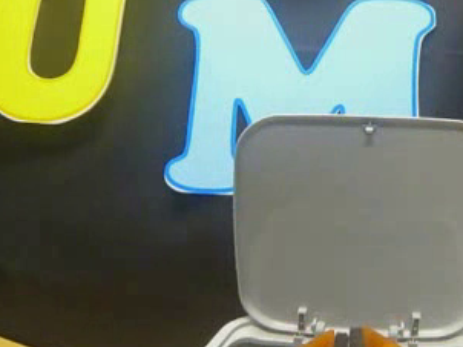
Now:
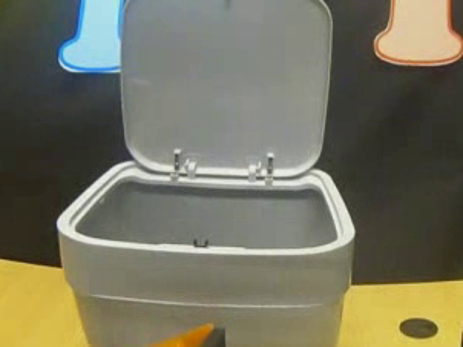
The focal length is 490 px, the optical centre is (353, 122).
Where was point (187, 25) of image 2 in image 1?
[321, 162]
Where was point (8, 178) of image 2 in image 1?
[106, 291]
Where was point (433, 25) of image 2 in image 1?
out of view
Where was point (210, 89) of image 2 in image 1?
[346, 239]
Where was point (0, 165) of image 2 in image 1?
[98, 276]
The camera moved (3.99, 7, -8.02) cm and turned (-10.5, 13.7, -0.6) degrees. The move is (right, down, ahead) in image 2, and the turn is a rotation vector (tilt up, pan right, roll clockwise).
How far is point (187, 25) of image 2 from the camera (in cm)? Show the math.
In image 1: (321, 162)
Lens distortion: too large to triangulate
Depth by eye ≈ 42.6 cm
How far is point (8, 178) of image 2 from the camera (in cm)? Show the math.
In image 1: (106, 291)
Lens distortion: too large to triangulate
Depth by eye ≈ 65.0 cm
